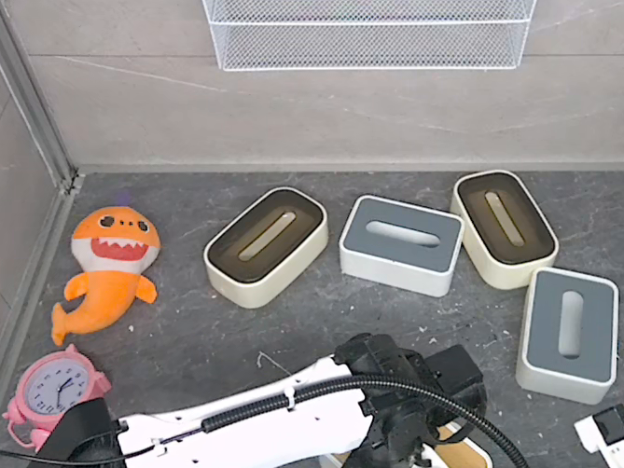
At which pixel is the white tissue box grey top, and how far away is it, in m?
(572, 325), 0.998 m
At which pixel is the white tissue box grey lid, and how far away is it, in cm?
(418, 245), 104.9 cm
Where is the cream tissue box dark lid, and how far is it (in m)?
(253, 259), 1.025 m
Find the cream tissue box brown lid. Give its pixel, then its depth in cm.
(508, 236), 106.0 cm
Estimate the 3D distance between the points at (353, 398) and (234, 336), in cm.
53.6
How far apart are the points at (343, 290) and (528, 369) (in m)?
0.31
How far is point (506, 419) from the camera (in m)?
0.93
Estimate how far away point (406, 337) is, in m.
1.01
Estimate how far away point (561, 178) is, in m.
1.23
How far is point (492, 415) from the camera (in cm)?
93.8
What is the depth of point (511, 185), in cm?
112.1
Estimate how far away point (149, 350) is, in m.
1.00
